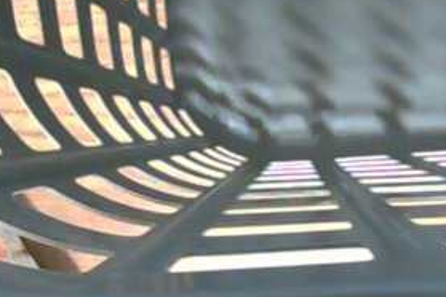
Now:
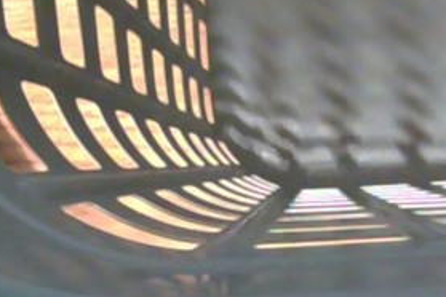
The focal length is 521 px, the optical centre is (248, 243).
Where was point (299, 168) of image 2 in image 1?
[270, 138]
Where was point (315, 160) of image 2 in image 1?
[287, 129]
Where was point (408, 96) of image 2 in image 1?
[388, 57]
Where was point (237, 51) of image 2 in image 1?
[198, 6]
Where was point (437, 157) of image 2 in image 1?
[418, 125]
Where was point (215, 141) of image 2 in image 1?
[173, 109]
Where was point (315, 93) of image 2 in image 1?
[286, 54]
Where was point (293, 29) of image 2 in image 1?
out of view
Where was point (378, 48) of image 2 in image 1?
[355, 3]
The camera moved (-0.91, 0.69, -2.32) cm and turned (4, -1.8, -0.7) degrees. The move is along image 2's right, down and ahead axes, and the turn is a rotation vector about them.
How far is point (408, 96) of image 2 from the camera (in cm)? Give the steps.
In image 1: (388, 57)
Lens distortion: small
Without the rotation = (388, 57) rotated by (-4, 1.8, 0.7) degrees = (404, 97)
Disparity in x = 404 - 408 = -4 px, too small to triangulate
Depth ≈ 29.0 cm
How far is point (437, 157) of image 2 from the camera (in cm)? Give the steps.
In image 1: (418, 125)
Lens distortion: small
Without the rotation = (418, 125) rotated by (-4, 1.8, 0.7) degrees = (435, 164)
Disparity in y = 164 - 157 = 7 px, too small to triangulate
Depth ≈ 28.9 cm
